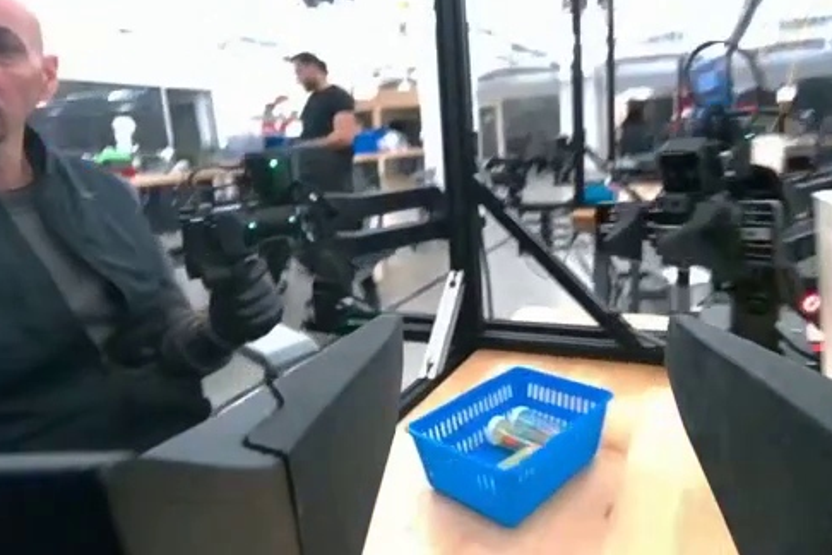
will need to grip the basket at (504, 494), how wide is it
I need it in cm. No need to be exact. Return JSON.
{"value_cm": 17}

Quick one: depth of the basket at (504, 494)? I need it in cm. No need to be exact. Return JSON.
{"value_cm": 40}

